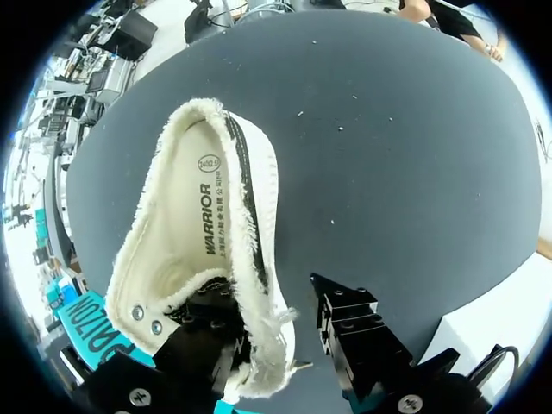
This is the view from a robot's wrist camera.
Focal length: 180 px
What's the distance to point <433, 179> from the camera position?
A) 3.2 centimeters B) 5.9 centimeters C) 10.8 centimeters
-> C
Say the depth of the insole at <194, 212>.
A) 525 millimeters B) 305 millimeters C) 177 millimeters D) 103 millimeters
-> D
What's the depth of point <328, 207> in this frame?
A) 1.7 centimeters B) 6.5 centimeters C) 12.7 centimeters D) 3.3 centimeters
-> C
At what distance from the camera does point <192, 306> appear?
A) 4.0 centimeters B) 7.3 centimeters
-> B
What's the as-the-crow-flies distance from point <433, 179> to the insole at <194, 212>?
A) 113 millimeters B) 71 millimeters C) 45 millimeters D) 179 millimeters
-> D
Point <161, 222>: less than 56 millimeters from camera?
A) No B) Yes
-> A
